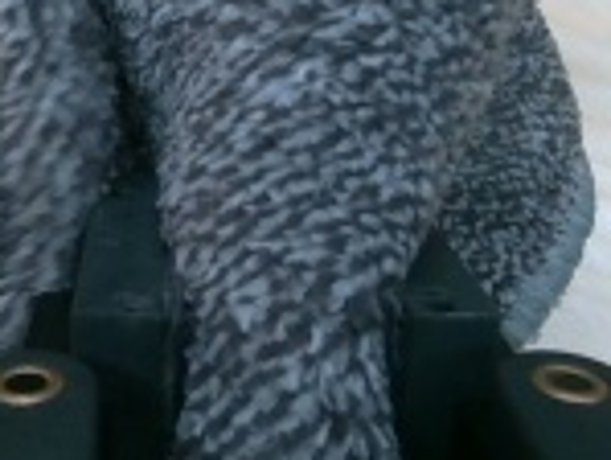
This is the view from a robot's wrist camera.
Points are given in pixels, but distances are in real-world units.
The spot at (326,264) to the spot at (293,457), how far?
0.017 m
How far does the spot at (326,264) lie from the point of view of this shot?
0.078 m
What distance separates the spot at (10,104) from the camera?
0.087 m
distance the spot at (47,2) and the spot at (395,318)
0.046 m
The spot at (395,318) is how far from the camera?
0.082 m
Is the spot at (461,314) at less than 0.03 m from the camera?
no
How far apart are the spot at (10,104) and the spot at (51,67) in real space, point to point?
0.006 m
